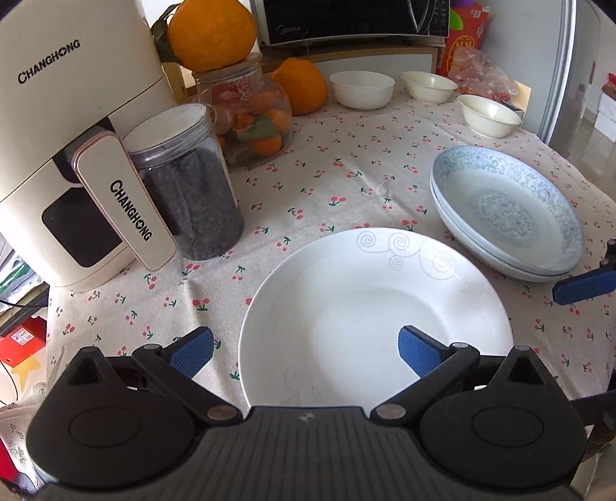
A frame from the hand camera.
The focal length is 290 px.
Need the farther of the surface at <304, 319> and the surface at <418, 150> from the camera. surface at <418, 150>
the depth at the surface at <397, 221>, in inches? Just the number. 10.1
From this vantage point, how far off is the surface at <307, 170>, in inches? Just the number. 12.4
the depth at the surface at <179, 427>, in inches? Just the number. 2.0
